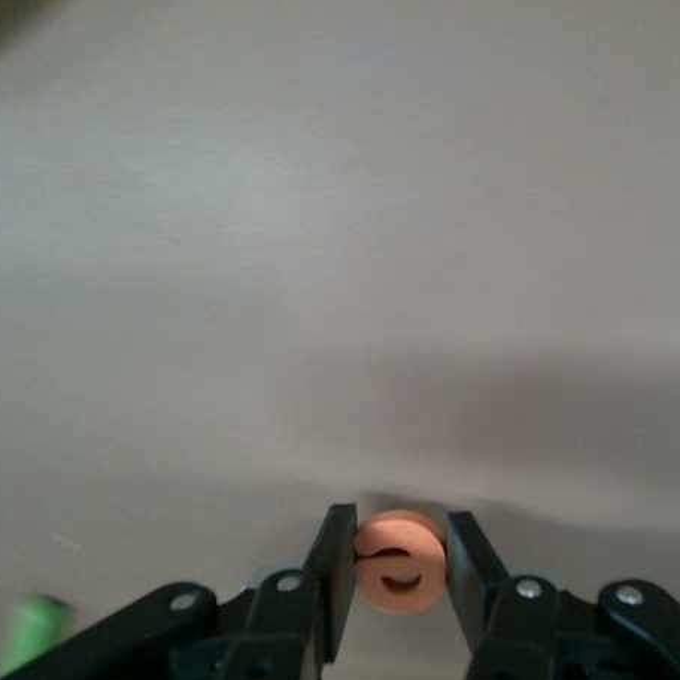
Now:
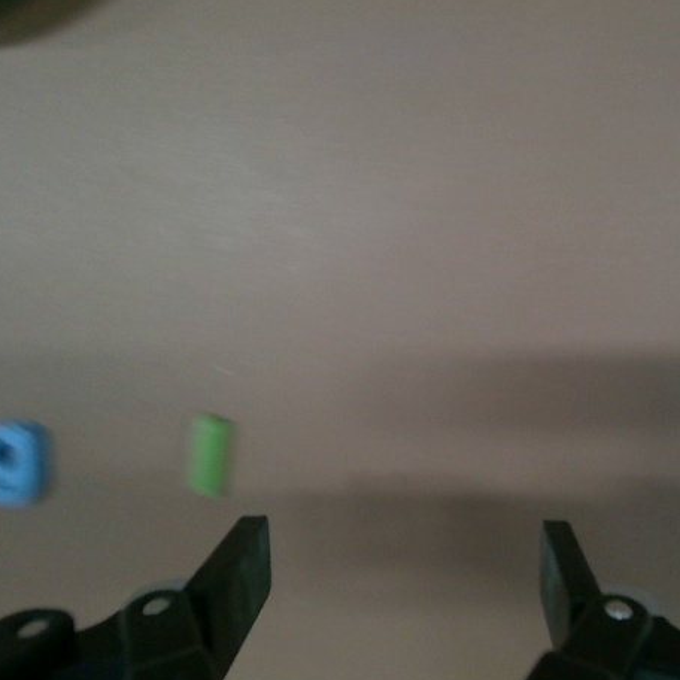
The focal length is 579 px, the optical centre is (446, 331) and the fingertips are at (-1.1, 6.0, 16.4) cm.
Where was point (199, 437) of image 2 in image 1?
[21, 631]
